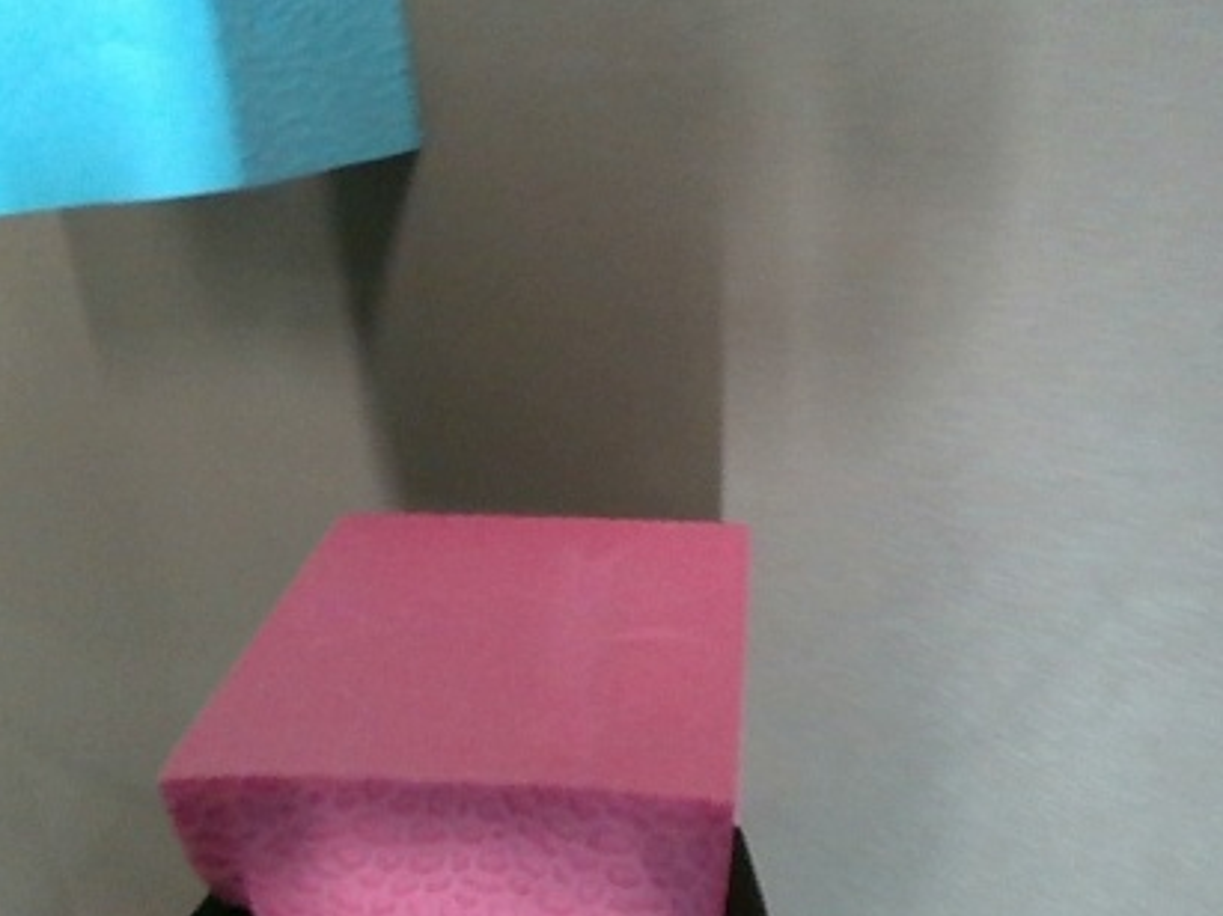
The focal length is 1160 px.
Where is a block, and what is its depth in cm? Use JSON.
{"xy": [459, 774], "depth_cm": 11.7}
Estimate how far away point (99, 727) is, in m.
0.27
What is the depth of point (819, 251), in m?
0.19
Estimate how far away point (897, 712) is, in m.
0.22
